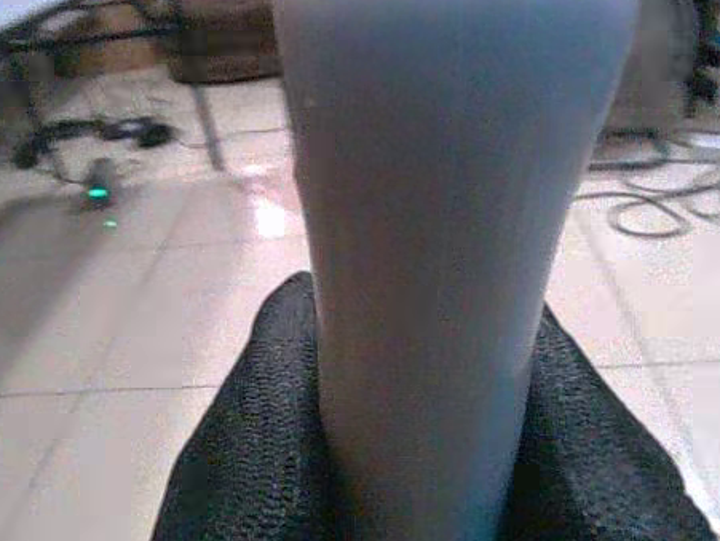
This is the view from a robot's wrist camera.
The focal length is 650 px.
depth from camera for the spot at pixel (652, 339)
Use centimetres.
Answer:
About 110.8 cm.
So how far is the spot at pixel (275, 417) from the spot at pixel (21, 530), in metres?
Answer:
About 1.081 m.
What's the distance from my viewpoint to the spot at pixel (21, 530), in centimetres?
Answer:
About 94.9 cm.
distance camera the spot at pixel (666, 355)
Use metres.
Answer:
About 1.078 m.
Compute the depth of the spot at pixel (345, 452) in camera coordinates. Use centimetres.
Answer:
About 6.1 cm.
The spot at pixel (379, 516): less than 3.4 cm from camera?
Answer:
No.
